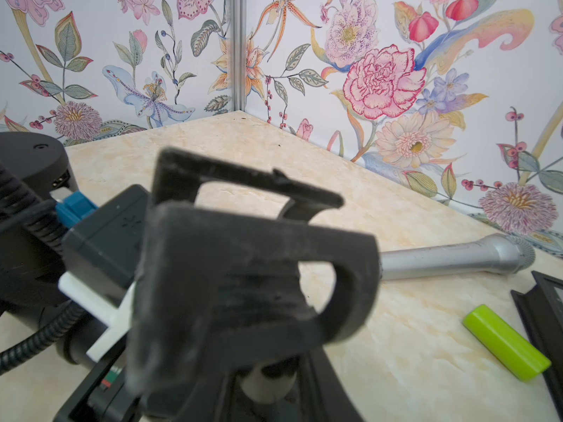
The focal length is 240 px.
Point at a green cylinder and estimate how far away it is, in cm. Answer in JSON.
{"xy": [515, 352], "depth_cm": 22.6}
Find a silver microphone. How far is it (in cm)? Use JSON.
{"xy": [501, 254], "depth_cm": 30.3}
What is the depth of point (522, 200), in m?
0.394
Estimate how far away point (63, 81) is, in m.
0.498
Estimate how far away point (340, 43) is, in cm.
51.4
